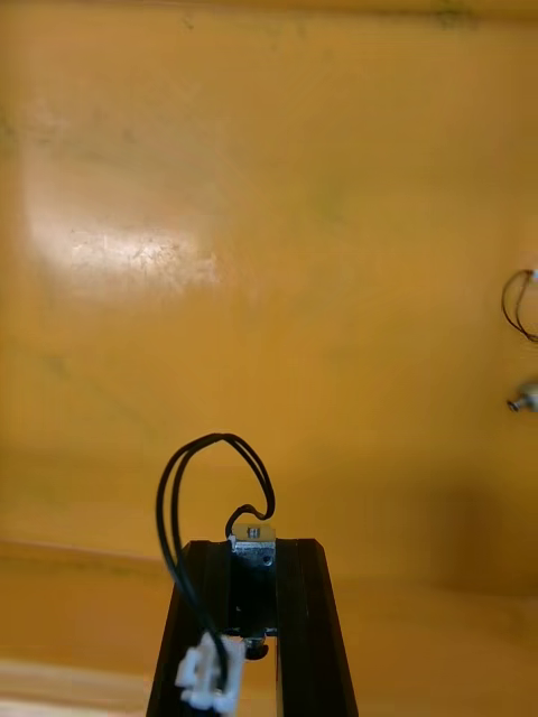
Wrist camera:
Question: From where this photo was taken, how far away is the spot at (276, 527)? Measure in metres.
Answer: 0.221 m

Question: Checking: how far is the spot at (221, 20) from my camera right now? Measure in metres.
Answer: 0.195 m

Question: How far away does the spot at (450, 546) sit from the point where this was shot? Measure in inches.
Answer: 8.6 in

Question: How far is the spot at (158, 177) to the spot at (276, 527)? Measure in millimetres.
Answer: 179 mm

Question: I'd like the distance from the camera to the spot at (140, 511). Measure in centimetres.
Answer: 22.4 cm

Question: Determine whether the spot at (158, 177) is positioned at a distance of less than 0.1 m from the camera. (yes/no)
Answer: No

